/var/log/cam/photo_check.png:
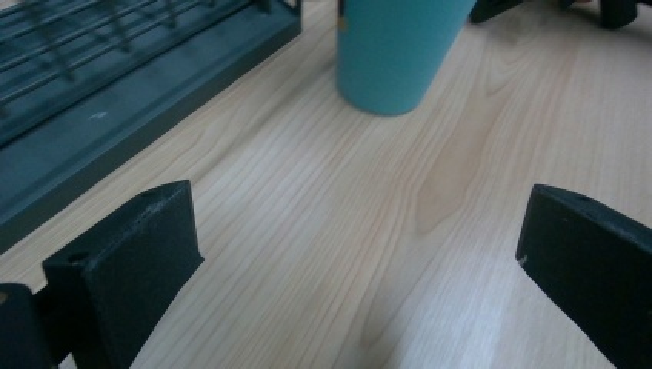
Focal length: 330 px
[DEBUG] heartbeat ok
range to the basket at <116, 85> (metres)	0.173
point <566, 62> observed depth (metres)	0.260
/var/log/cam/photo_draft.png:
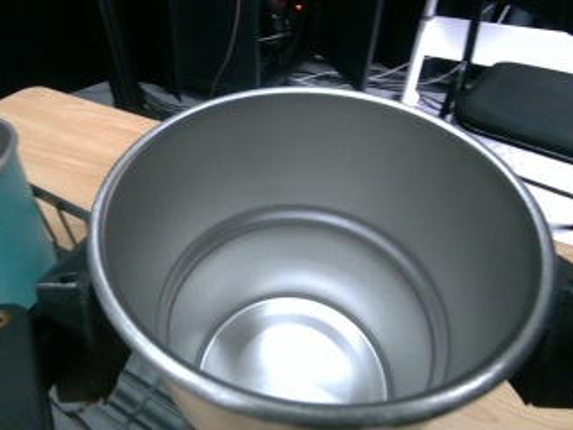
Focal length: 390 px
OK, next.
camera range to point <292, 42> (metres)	1.886
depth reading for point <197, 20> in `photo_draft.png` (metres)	1.479
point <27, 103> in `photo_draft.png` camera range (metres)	0.530
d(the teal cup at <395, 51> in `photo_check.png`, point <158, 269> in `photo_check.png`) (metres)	0.148
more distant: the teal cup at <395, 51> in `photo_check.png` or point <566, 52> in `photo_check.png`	point <566, 52> in `photo_check.png`
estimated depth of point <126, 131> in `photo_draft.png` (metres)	0.480
